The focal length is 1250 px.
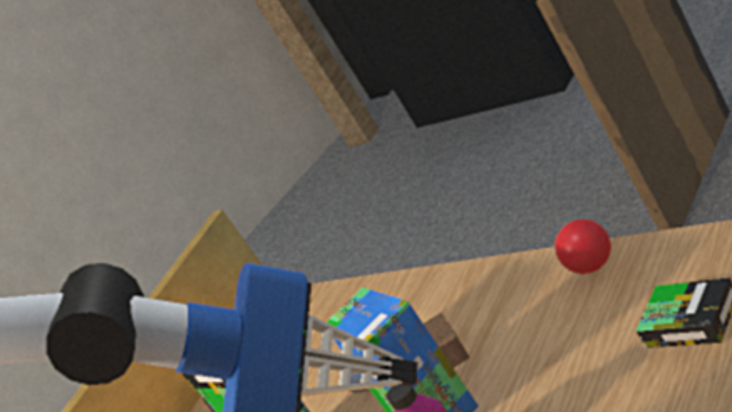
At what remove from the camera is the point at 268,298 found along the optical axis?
41.00 inches

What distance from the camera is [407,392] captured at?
129.6 centimetres

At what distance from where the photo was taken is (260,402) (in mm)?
1012

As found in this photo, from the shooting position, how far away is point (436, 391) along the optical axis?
4.616ft

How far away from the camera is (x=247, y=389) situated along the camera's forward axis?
3.319 feet

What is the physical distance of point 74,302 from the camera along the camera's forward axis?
3.183ft

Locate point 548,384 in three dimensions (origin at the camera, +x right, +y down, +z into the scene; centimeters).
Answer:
(20.4, 20.0, 141.1)

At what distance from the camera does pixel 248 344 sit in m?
1.024

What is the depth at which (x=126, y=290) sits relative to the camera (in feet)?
3.301

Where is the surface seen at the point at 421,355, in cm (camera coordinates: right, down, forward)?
(6.1, 16.7, 139.0)

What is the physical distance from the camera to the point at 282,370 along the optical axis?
102.7 cm
